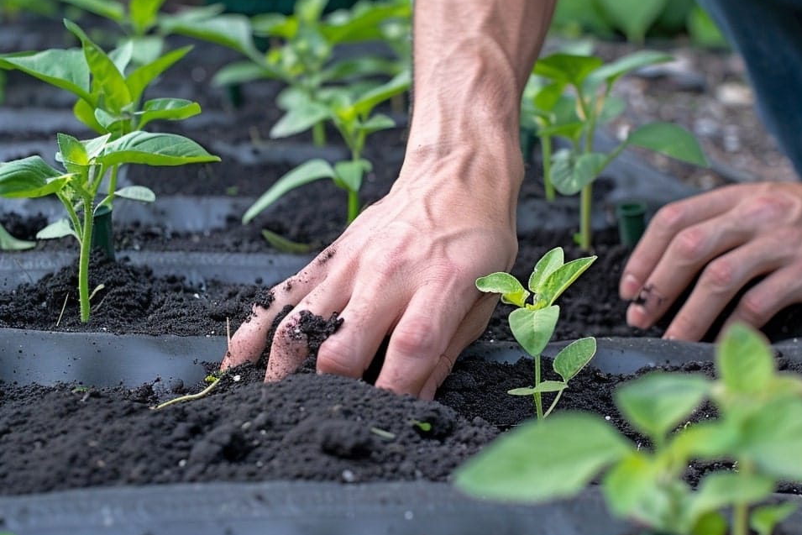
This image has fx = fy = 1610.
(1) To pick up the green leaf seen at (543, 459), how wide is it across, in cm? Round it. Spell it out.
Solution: three centimetres
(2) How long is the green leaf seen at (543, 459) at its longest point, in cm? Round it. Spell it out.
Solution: seven centimetres
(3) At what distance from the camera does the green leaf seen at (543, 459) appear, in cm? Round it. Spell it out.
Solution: sixty-six centimetres
